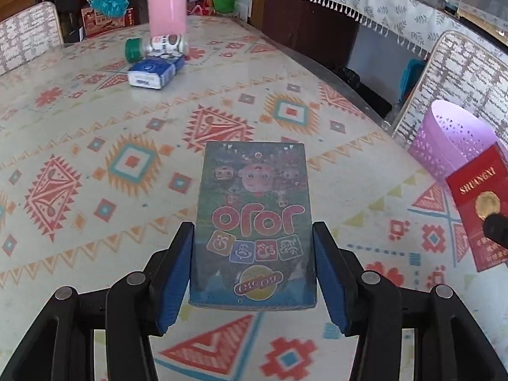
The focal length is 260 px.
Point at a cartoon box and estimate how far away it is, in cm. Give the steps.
Position in the image: (253, 221)
Opposite edges: (195, 225), (311, 227)
Size in the image = √((311 - 195)² + (227 - 225)²) = 116 px
Actual size ≈ 5.3 cm
Depth = focal length × actual size / size in the image = 260 × 5.3 / 116 = 11.9 cm
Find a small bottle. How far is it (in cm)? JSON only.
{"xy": [156, 45], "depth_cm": 35.0}
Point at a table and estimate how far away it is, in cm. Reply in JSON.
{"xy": [45, 154], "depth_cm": 22.6}
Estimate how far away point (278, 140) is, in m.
0.266
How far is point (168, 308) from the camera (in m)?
0.072
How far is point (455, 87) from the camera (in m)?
0.475
